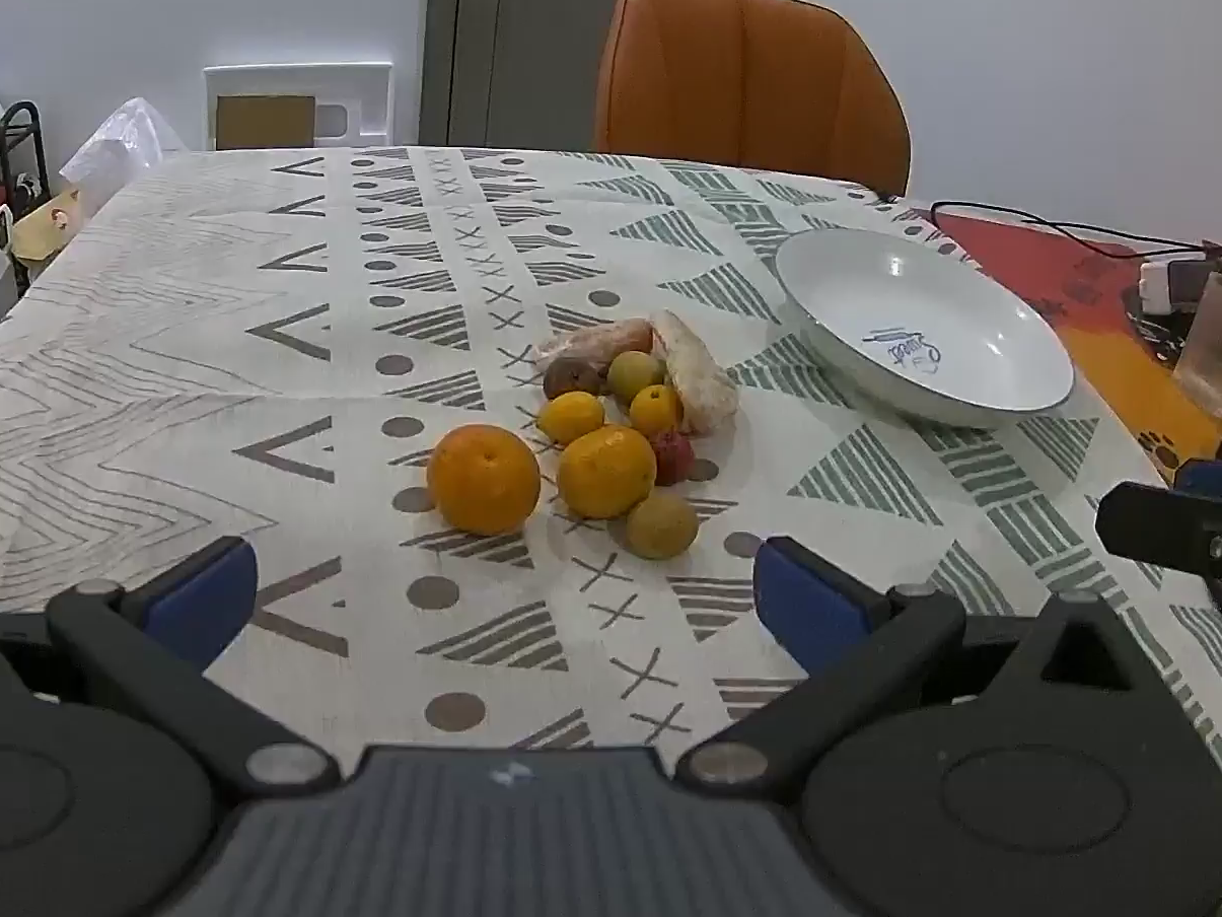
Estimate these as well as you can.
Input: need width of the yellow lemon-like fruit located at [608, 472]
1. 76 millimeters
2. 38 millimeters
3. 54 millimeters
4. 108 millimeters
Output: 2. 38 millimeters
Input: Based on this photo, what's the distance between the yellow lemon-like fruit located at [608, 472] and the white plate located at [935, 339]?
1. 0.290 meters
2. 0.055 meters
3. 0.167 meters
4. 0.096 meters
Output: 1. 0.290 meters
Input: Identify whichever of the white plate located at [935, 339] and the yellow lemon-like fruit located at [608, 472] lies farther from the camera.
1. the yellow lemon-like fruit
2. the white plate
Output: 2. the white plate
